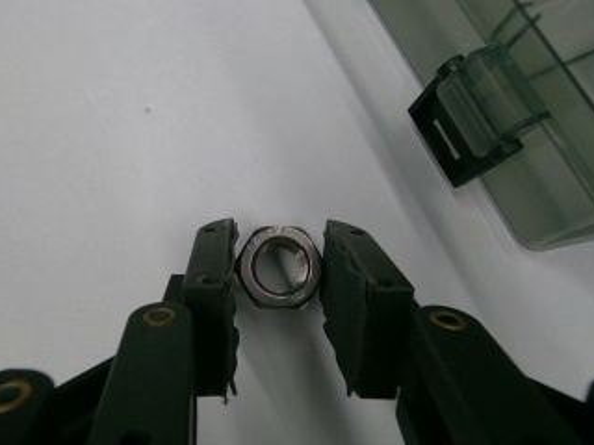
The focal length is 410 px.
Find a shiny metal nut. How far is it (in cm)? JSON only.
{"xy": [286, 238], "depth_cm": 9.1}
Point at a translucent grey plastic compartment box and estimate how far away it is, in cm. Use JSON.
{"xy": [533, 97], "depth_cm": 8.3}
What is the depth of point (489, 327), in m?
0.107
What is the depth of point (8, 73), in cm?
13.0
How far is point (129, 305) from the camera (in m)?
0.111
